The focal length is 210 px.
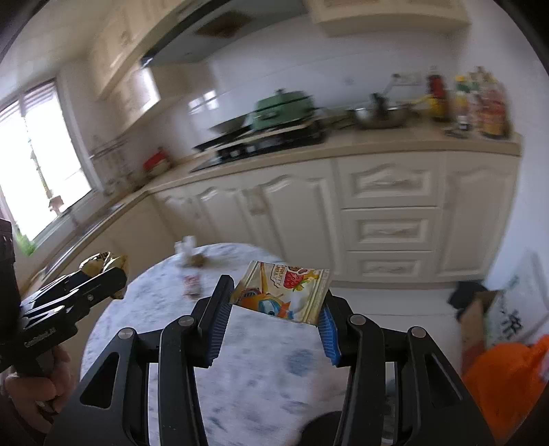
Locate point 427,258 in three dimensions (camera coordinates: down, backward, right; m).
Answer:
(0.153, -0.771, 0.725)

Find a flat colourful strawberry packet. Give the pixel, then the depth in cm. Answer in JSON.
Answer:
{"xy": [285, 288], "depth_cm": 10.2}

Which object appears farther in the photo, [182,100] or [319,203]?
[182,100]

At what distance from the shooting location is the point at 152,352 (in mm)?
62

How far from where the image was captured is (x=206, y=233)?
1.283 metres

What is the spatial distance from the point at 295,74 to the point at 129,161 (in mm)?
1605

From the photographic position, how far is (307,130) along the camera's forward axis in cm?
93.8

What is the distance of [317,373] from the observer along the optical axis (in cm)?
21.2

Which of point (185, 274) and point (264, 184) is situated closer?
point (185, 274)

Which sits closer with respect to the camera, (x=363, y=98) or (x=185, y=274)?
(x=185, y=274)

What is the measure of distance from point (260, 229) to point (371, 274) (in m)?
0.615

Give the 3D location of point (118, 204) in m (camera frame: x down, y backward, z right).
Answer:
(-0.160, -1.317, -1.155)

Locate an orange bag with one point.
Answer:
[504, 381]

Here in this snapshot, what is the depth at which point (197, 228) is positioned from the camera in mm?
1295

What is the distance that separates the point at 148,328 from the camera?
352 mm

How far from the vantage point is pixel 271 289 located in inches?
4.09

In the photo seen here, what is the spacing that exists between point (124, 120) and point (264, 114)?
4.742 feet

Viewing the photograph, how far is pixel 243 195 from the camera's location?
3.211 feet

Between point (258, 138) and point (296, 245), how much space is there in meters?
0.543
